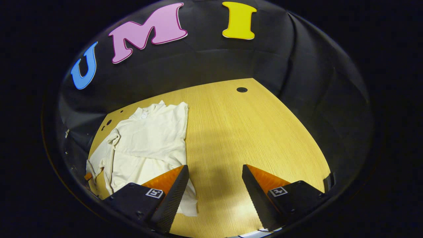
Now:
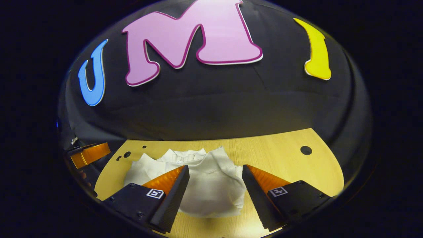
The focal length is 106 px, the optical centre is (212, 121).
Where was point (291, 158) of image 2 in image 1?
[226, 97]
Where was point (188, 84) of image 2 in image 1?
[148, 56]
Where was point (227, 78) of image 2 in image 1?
[170, 49]
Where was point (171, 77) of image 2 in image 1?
[137, 54]
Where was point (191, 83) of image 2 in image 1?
[149, 56]
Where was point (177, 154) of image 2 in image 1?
[143, 109]
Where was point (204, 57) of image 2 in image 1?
[155, 41]
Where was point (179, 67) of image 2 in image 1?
[142, 48]
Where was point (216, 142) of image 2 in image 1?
[172, 93]
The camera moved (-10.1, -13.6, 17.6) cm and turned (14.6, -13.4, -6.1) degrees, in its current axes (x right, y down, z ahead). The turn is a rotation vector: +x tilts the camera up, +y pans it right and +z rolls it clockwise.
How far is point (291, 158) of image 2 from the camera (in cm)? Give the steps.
Same point in image 1: (226, 97)
Lens distortion: too large to triangulate
Estimated depth: about 27.0 cm
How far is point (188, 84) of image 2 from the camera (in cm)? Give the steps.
Same point in image 1: (148, 56)
Lens distortion: too large to triangulate
Estimated depth: about 28.3 cm
